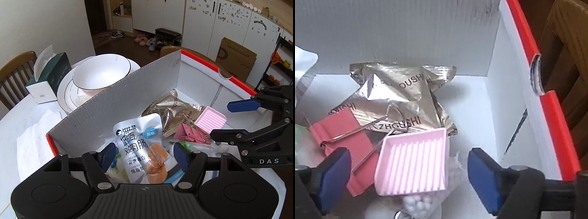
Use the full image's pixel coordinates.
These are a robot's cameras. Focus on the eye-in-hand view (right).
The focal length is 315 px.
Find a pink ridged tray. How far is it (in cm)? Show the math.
Pixel: (413, 162)
Opposite edges: (377, 164), (448, 159)
Size in pixels = √((448 − 377)² + (164 − 159)²) = 71 px
Real size ≈ 4.3 cm
Depth = focal length × real size / size in pixels = 315 × 4.3 / 71 = 19.1 cm
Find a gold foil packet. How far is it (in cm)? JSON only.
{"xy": [405, 93], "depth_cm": 23.5}
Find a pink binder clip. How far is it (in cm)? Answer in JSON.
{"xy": [342, 134], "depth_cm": 19.0}
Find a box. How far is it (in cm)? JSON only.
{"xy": [523, 30], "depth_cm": 19.2}
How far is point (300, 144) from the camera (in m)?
0.172
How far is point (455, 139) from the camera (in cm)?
25.8
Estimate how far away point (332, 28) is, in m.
0.266
